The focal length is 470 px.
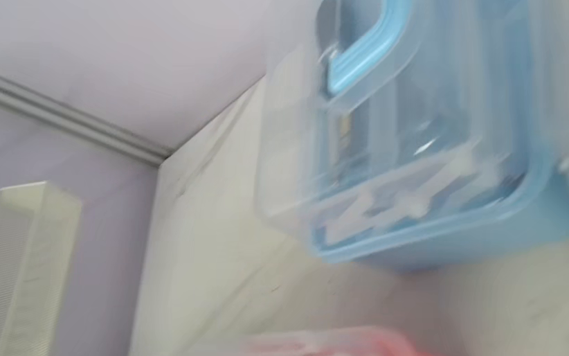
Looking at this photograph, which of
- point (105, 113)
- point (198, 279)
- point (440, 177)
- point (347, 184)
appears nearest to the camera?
point (440, 177)

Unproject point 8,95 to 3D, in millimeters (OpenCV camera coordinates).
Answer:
(-428, -115, 728)

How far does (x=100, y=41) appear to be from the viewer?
63.6 centimetres

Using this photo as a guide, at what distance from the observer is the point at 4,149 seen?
2.394 feet

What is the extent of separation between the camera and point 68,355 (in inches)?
27.41

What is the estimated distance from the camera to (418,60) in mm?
251

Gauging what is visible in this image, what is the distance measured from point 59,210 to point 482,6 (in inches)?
22.59

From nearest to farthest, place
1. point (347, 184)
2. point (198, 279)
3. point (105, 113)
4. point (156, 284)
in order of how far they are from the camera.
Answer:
point (347, 184)
point (198, 279)
point (156, 284)
point (105, 113)

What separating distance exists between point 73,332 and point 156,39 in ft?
1.433

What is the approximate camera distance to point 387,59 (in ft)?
0.801

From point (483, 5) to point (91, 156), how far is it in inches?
28.29

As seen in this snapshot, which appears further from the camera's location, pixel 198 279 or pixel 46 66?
pixel 46 66

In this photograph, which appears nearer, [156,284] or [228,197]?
[228,197]

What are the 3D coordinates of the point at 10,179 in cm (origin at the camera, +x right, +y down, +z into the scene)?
(-42.8, 0.5, 72.2)

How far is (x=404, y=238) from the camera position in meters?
0.254

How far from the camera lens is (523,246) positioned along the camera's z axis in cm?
26.6

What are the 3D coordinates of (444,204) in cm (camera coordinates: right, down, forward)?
(8.0, 1.3, 23.6)

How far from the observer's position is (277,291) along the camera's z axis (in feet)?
1.450

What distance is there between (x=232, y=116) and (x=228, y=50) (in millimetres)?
83

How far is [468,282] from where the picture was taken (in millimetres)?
291

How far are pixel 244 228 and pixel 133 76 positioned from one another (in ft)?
0.980

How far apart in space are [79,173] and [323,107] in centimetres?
63.0
